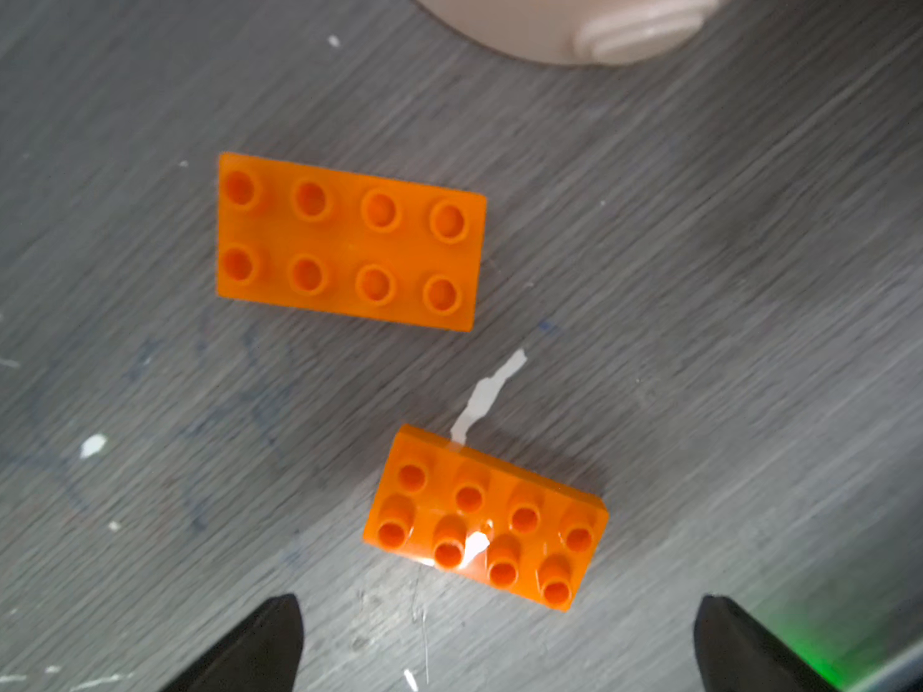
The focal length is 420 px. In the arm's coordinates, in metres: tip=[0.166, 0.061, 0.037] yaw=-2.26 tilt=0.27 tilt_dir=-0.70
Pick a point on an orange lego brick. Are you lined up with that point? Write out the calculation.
Orange lego brick: pixel (343, 243)
Spot straight below the gripper: (515, 563)
Error right in the image ≈ -0.041 m
Error up in the image ≈ 0.078 m
Image right, in the arm's axes = (cos(yaw), sin(yaw)) = (cos(-2.26), sin(-2.26)) = (-0.636, -0.772)
Image up, in the arm's axes = (-sin(yaw), cos(yaw)) = (0.772, -0.636)
Move = error right * image right + error up * image up = -0.041 * (-0.636, -0.772) + 0.078 * (0.772, -0.636) = (0.086, -0.018) m
New position = tip + move = (0.166, 0.061) + (0.086, -0.018) = (0.252, 0.043) m
Distance to move = sqrt(0.086^2 + (-0.018)^2) = 0.088 m
Lined up (within 0.02 m)? 0.088 >= 0.02, so no
